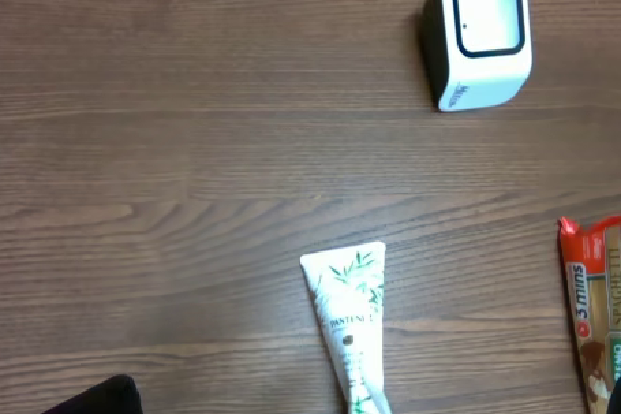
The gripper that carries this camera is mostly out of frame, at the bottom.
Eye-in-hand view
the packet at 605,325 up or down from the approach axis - down
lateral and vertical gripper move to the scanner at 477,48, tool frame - 104 millimetres to the right, 55 millimetres up
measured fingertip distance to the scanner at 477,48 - 400 millimetres
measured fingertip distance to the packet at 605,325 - 394 millimetres
